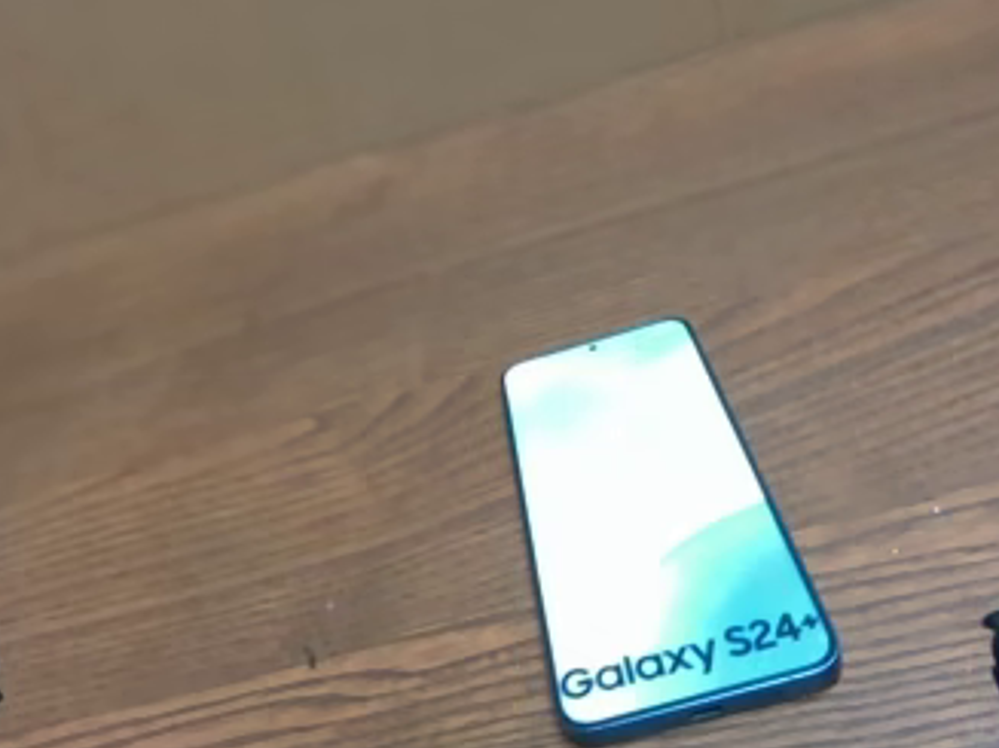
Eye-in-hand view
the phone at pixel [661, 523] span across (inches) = 2.9
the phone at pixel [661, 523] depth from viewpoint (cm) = 30.0
